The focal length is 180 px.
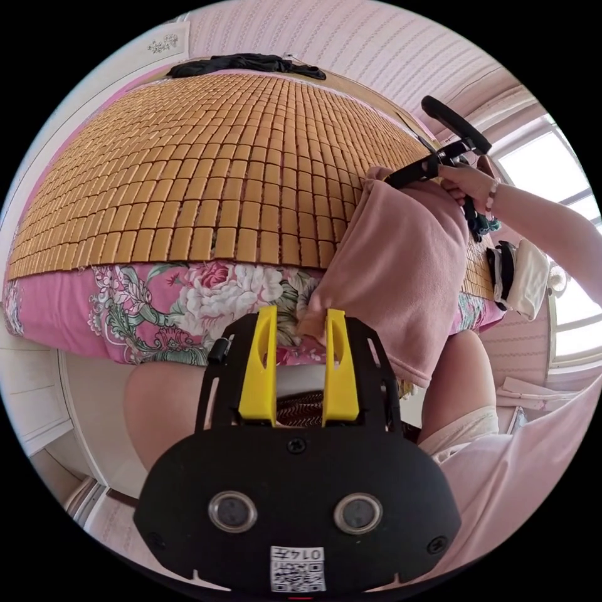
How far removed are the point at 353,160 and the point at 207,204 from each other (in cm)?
28.3

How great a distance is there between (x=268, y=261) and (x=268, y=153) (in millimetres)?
173

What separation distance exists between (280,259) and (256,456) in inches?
6.51

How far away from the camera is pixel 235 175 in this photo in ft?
0.56

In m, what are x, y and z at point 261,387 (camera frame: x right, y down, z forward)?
(-0.018, 0.034, 0.068)

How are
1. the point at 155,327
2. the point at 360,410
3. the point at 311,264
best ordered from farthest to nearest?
the point at 311,264, the point at 155,327, the point at 360,410

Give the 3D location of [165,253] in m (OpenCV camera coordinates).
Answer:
(-0.136, -0.052, 0.136)

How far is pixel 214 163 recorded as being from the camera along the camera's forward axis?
6.44 inches

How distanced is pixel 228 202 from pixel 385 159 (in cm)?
40.7

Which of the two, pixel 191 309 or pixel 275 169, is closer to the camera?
pixel 191 309

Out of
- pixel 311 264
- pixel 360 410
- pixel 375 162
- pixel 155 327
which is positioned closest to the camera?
pixel 360 410

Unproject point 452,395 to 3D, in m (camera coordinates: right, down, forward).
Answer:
(0.296, 0.176, 0.250)

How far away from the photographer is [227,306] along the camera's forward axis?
154mm

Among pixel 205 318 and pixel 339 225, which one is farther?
pixel 339 225

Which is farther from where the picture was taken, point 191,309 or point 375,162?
point 375,162

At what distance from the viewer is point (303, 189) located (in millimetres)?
204

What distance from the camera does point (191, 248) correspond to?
0.474 feet

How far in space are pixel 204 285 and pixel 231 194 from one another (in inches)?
4.25

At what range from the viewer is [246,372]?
0.242 ft

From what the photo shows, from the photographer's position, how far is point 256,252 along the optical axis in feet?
0.55

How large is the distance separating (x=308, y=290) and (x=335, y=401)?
0.13 metres

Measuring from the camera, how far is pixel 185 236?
0.471 feet

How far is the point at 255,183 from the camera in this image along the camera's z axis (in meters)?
0.18
